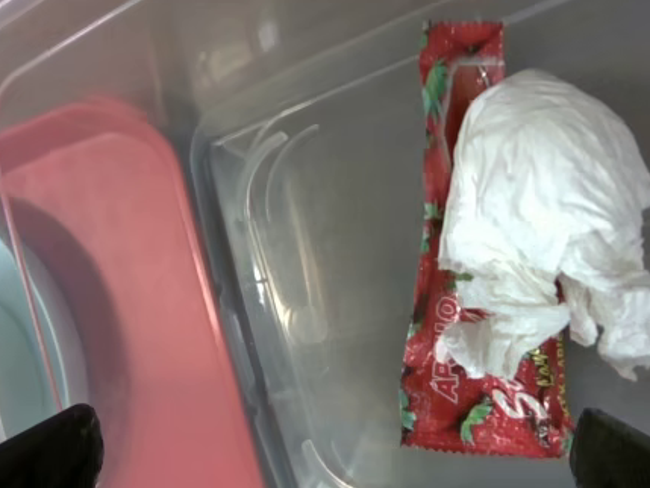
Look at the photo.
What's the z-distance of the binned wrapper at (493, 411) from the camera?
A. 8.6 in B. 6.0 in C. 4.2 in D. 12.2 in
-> B.
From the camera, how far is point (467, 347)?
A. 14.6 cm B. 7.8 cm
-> A.
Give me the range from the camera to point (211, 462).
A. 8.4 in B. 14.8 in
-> A.
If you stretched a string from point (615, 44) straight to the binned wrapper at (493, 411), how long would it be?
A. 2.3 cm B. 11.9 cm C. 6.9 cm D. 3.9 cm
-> B.
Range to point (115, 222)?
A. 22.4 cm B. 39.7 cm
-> A.
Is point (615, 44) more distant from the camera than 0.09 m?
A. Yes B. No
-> A.
